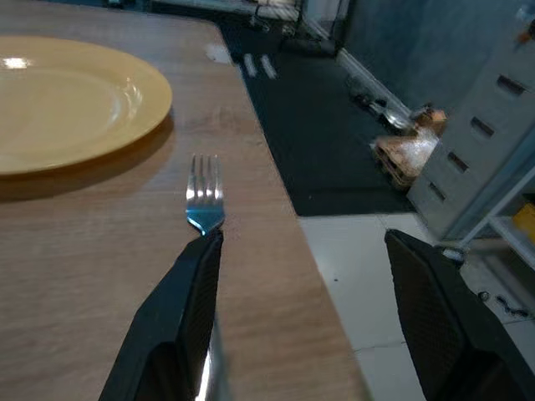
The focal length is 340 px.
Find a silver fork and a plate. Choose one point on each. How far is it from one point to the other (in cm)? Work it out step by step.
Silver fork: at (205, 213), depth ≈ 18.5 cm
Plate: at (78, 100), depth ≈ 24.2 cm
Difference across the image ≈ 12.7 cm
Depth difference = 24.2 − 18.5 = 5.7 cm
Straight-line distance = √(difference across the image² + depth difference²) = √(12.7² + 5.7²) = 13.9 cm
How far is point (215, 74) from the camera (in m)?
0.34
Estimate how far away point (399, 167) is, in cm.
142.7
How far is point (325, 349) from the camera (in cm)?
14.0
